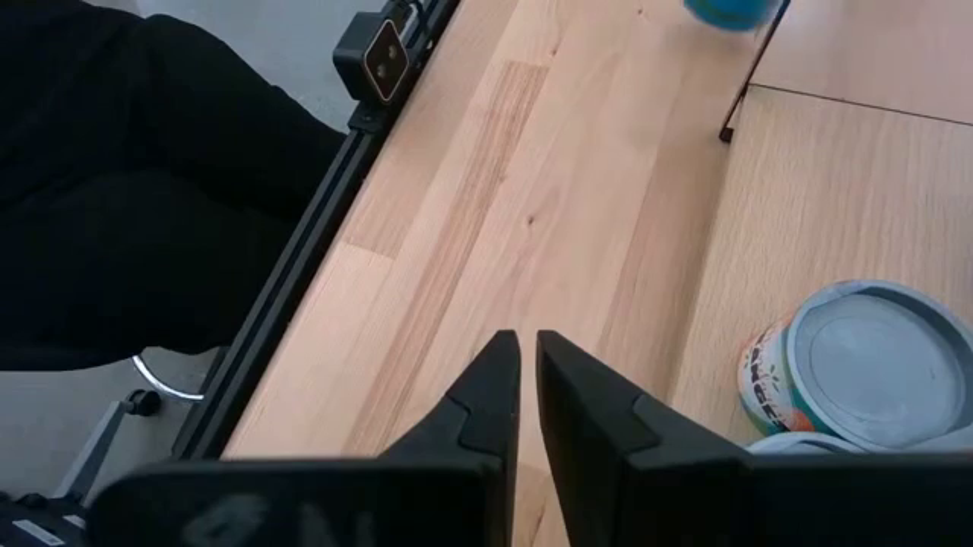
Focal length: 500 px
[request] tool tip to the can seen at x=856, y=369, in tool frame
Roughly is fine. Write numbers in words.
[reply] thirteen centimetres to the right, then four centimetres down, then six centimetres forward
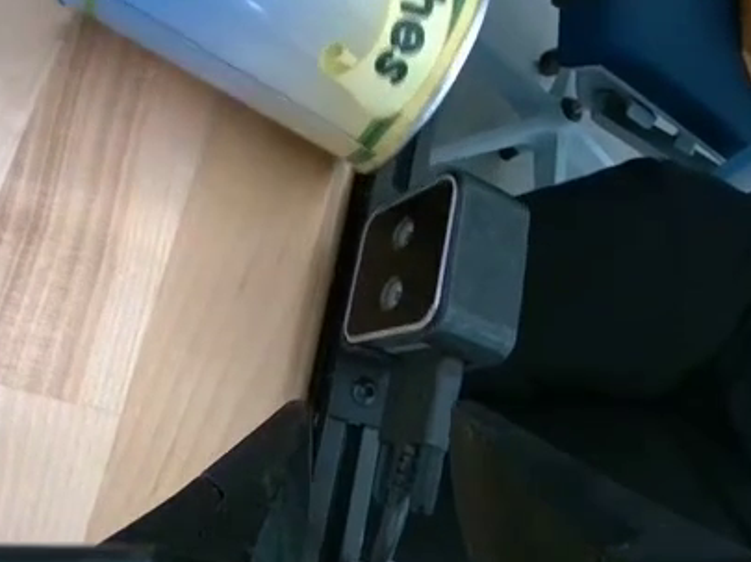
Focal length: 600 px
[request] tool tip to the can, in tool frame
Roughly is fine. Write numbers in words.
[reply] one centimetre to the left, then seven centimetres up, then seven centimetres forward
